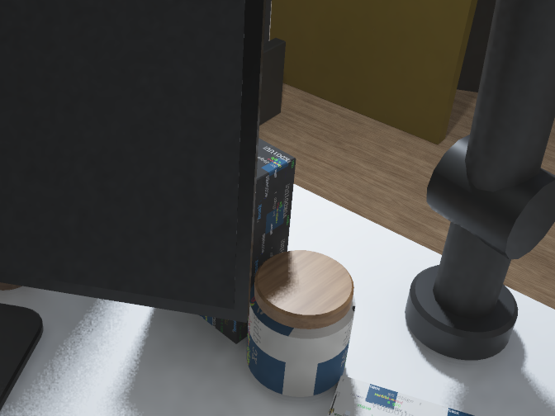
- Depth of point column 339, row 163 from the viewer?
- 251.2 centimeters
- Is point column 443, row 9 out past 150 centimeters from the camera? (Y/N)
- Y
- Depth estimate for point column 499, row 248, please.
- 56.0 centimeters
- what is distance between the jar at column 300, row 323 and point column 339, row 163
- 199.3 centimeters
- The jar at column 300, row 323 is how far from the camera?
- 54.2 centimeters
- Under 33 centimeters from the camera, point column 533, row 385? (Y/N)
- N
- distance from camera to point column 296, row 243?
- 75.0 centimeters
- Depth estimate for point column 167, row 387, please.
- 59.4 centimeters
